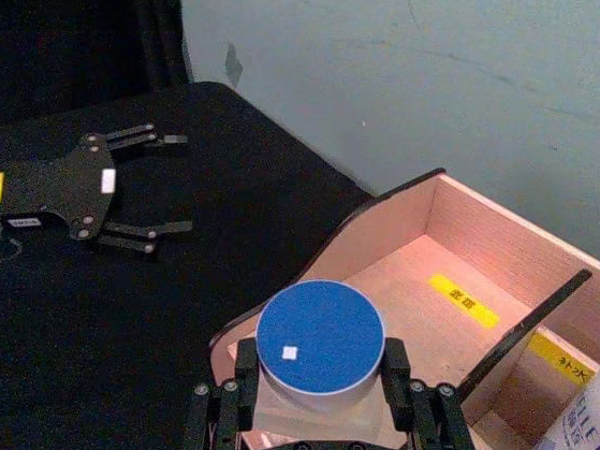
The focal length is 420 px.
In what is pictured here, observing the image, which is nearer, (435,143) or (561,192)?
(561,192)

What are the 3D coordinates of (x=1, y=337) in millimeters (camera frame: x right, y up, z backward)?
(-254, -96, -358)

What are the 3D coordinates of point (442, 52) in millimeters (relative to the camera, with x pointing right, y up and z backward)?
(121, 146, -354)

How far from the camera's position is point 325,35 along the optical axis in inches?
18.91

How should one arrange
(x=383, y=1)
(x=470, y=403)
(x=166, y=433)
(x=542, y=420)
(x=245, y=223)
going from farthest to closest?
(x=245, y=223) > (x=383, y=1) > (x=166, y=433) > (x=542, y=420) > (x=470, y=403)

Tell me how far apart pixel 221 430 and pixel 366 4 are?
1.333ft

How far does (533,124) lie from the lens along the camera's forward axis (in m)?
0.31

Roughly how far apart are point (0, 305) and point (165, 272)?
0.487ft

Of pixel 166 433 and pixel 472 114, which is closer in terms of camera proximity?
pixel 166 433

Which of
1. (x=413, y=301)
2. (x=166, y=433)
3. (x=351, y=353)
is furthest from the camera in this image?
(x=166, y=433)

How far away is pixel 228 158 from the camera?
0.58 metres

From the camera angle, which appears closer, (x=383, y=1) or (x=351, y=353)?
(x=351, y=353)

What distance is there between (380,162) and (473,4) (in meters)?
0.20

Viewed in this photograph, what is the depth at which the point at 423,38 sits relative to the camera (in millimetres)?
365

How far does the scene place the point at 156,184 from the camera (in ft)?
1.75

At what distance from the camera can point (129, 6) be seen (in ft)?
2.62

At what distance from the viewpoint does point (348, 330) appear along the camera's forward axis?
150 millimetres

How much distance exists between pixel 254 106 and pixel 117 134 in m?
0.42

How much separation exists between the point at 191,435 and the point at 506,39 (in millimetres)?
323

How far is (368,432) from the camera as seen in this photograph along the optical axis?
155 mm

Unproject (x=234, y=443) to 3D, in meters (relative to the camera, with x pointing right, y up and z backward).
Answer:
(-0.018, -0.060, -0.116)

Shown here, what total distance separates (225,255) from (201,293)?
0.177 ft

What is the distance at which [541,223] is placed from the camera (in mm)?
335
